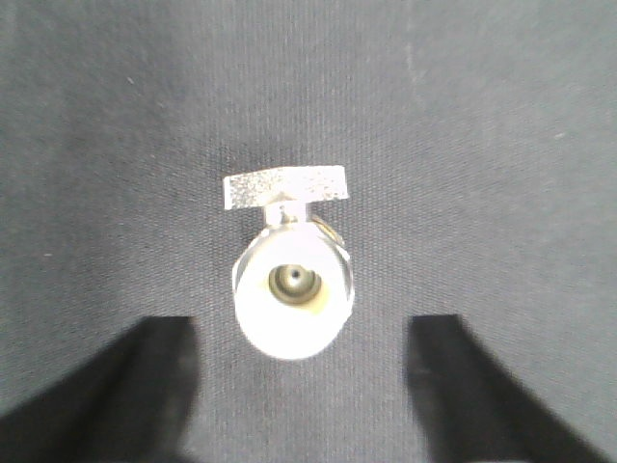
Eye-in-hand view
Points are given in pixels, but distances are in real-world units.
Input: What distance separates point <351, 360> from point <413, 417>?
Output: 3.8 centimeters.
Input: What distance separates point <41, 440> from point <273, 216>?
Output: 11.8 centimeters.
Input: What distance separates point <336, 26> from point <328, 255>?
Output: 12.9 centimeters.
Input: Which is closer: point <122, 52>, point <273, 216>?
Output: Point <273, 216>.
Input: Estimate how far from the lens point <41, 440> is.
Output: 6.6 centimeters.
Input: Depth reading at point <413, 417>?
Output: 22.0 centimeters.
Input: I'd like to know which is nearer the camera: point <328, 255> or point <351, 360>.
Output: Point <328, 255>.
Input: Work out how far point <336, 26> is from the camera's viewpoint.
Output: 23.3 centimeters.
